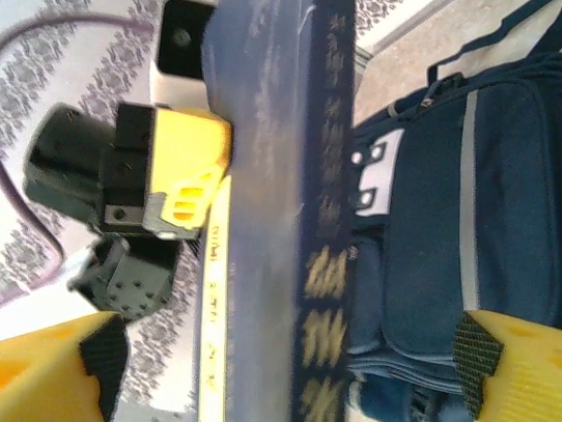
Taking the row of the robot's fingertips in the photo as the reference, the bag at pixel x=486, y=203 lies above it.
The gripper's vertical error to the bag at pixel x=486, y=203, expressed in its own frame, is 7.9 cm down.
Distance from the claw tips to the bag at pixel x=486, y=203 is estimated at 26.2 cm.
